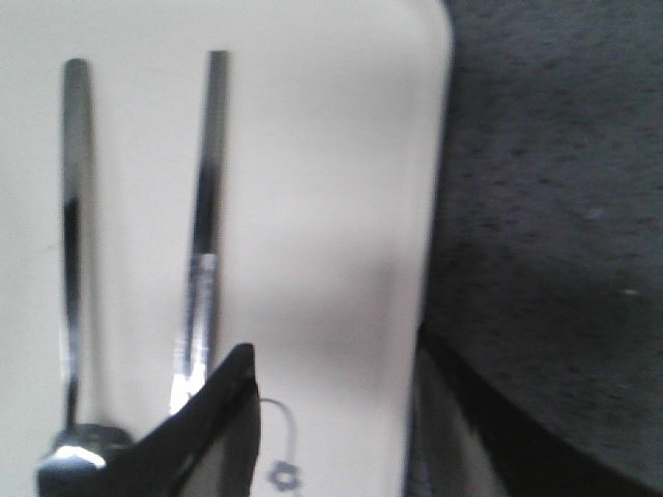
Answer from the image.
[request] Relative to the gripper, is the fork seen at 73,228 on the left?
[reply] yes
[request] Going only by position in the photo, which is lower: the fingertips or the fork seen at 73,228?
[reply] the fingertips
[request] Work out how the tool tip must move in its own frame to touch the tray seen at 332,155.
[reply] 0.002m left; 0.033m up; 0.089m forward
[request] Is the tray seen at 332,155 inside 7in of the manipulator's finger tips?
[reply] yes
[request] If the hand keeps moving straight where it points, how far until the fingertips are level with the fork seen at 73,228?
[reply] ~0.082m
